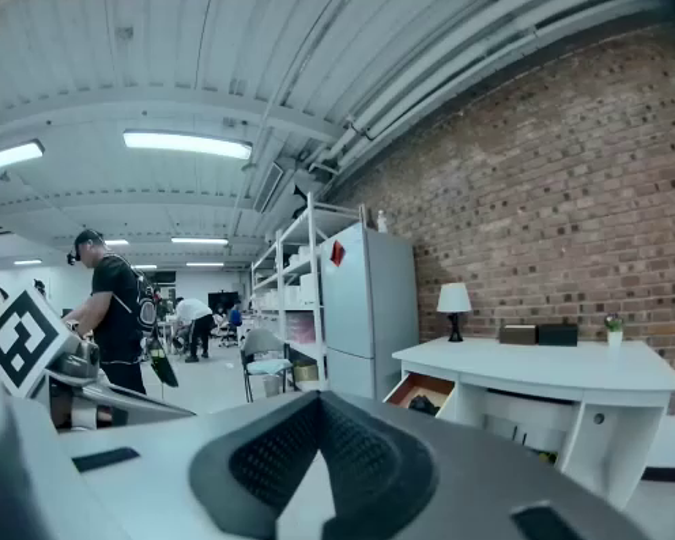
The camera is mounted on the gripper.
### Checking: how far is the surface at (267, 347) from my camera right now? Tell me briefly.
It's 2.01 meters away.

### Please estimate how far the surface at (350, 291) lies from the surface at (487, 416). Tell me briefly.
Close to 1.23 meters.

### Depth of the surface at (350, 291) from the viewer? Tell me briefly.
It's 1.34 meters away.

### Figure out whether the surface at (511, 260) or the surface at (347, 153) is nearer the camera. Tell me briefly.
I'd say the surface at (511, 260).

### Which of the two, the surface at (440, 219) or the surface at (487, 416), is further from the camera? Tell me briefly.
The farther one is the surface at (440, 219).

